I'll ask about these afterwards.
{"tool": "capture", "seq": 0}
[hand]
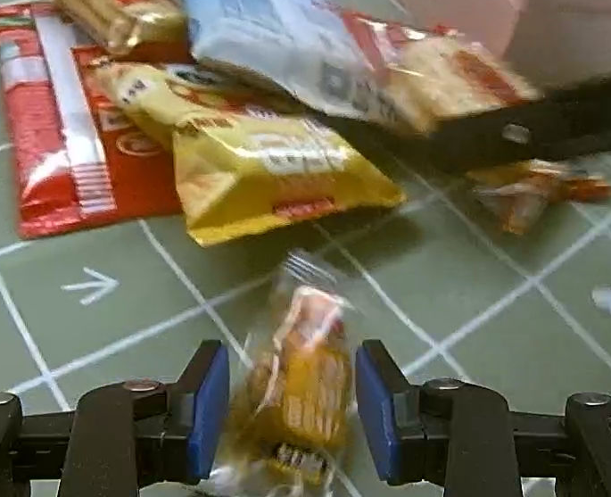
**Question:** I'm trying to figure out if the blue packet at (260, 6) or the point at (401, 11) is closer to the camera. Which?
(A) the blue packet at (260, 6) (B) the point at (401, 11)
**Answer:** A

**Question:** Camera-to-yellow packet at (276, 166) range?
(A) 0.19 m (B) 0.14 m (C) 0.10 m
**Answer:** A

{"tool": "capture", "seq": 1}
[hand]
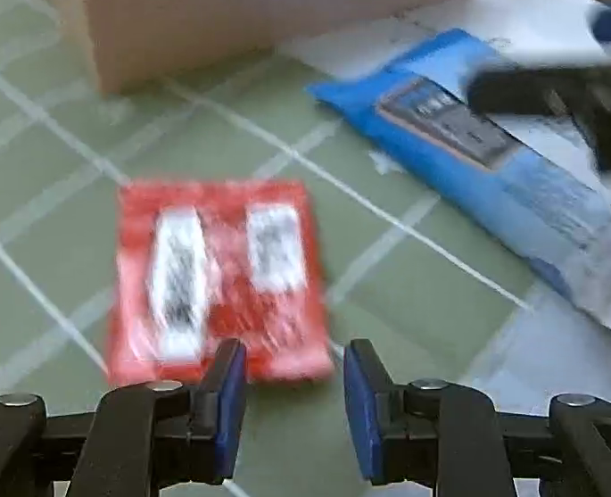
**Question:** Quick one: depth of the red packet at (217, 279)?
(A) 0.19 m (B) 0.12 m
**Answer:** A

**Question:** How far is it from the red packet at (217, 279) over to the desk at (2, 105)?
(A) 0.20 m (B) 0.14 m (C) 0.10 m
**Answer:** B

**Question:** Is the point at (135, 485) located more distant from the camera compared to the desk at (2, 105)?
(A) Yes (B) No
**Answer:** B

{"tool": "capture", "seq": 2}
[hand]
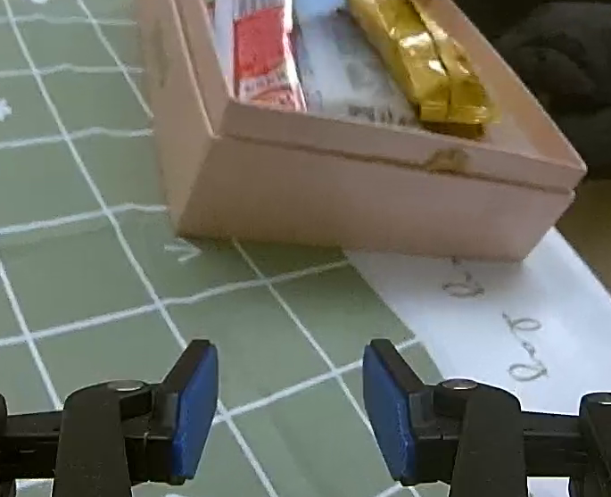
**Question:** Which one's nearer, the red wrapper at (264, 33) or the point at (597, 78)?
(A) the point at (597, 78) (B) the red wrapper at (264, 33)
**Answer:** B

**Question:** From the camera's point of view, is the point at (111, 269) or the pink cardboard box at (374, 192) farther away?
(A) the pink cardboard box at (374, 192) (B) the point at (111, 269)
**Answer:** A

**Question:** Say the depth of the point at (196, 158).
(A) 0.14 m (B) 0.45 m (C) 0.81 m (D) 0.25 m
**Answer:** D

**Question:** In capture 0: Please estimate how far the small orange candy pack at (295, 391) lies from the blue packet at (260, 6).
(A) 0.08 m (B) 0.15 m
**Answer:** B

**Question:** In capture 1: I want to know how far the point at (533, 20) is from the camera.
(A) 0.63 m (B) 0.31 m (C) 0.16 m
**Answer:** B

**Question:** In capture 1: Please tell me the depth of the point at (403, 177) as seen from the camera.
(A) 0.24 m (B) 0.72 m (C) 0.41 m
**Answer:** A

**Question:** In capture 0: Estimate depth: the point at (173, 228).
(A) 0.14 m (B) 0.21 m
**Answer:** B

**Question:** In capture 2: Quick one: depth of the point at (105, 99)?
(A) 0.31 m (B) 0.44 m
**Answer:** A

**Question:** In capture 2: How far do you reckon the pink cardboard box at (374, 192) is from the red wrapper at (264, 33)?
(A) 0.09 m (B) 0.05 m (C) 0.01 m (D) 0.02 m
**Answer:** A

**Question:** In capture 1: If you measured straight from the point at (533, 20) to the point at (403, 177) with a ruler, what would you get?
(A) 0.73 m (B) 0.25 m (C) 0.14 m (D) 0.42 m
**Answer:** C

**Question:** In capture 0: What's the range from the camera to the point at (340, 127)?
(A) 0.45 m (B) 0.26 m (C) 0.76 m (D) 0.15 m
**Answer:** B

